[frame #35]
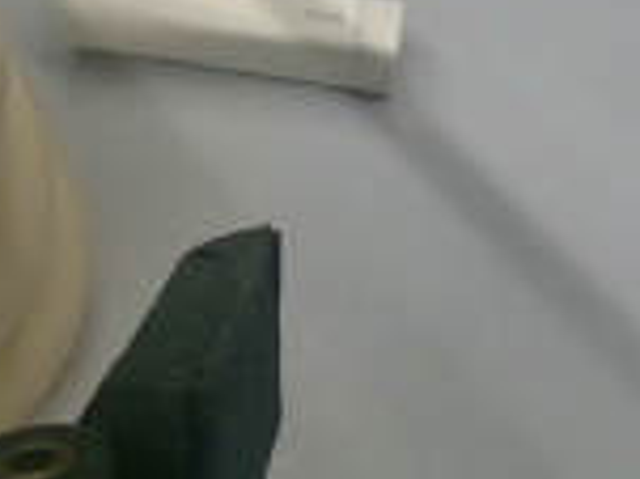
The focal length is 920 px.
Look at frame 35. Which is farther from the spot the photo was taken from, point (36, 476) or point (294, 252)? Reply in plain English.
point (294, 252)
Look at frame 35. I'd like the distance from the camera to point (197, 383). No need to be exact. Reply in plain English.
0.07 meters from the camera.
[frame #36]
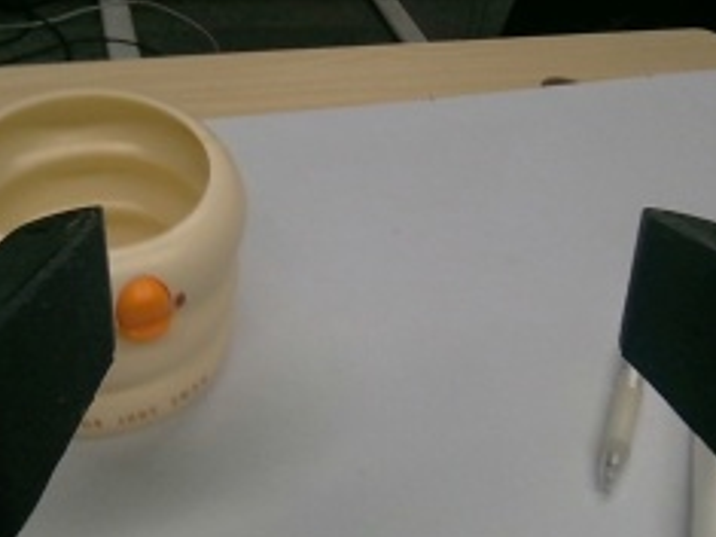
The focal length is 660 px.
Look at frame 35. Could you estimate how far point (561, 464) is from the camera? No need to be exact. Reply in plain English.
Somewhere near 0.21 meters.
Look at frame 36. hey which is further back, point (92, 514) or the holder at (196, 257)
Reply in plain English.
Point (92, 514) is deeper.
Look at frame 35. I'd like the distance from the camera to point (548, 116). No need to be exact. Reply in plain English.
It's roughly 0.25 meters from the lens.
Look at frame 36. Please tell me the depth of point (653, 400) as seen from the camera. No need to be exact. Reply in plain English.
Approximately 0.32 meters.
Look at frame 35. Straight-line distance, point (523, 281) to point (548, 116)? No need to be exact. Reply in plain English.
My estimate is 0.05 meters.
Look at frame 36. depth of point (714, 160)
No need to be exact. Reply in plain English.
Point (714, 160) sits about 0.47 meters away.
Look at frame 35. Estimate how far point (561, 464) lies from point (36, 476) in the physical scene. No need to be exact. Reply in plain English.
approx 0.16 meters
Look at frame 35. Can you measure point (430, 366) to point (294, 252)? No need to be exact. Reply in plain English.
Roughly 0.04 meters.
